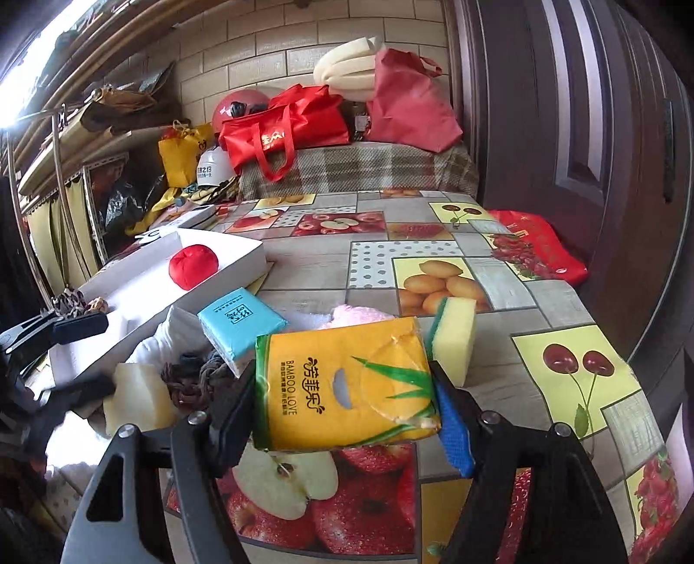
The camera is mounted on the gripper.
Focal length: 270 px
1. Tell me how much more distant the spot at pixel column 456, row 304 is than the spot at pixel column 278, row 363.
about 9.1 centimetres
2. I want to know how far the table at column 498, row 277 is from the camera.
about 28.9 centimetres
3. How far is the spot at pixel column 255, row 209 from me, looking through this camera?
about 60.7 centimetres
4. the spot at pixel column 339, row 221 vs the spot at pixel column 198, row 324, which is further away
the spot at pixel column 339, row 221
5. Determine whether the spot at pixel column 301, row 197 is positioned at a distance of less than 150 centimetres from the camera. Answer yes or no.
yes
